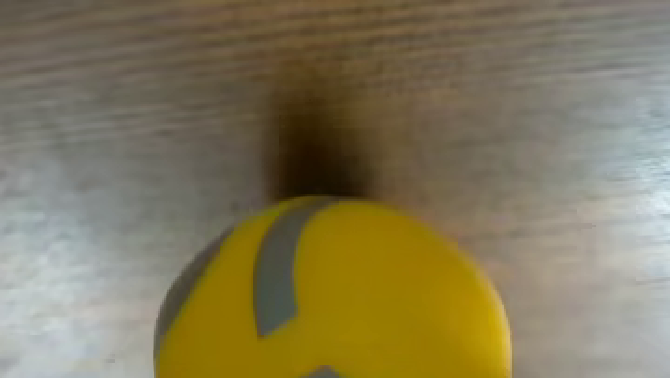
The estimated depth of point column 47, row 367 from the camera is 5.7 inches.
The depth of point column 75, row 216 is 4.8 inches.
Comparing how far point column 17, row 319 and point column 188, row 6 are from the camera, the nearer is point column 188, row 6.
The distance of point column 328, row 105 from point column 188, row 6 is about 1.1 inches.
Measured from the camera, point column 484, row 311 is 3.4 inches away.
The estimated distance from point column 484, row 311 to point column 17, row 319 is 4.2 inches.
